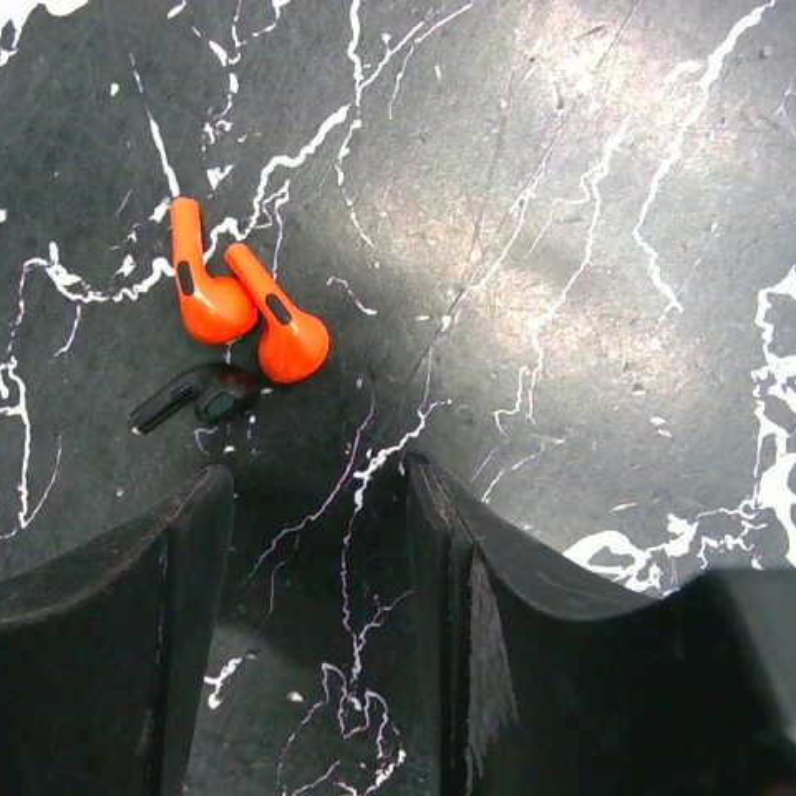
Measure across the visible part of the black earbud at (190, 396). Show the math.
Actual span ≈ 2.8 cm
Edge pixels: (144, 403), (260, 387)
Apparent span = √((260 − 144)² + (403 − 387)²) = 117 px
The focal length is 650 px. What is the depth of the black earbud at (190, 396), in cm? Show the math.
Distance from the camera = focal length × actual span ÷ apparent span = 650 × 2.8 ÷ 117 = 15.6 cm
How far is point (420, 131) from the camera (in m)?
0.14
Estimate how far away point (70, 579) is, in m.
0.08
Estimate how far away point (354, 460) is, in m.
0.15
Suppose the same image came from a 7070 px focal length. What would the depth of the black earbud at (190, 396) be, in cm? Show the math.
Distance from the camera = focal length × actual span ÷ apparent span = 7070 × 2.8 ÷ 117 = 169.2 cm
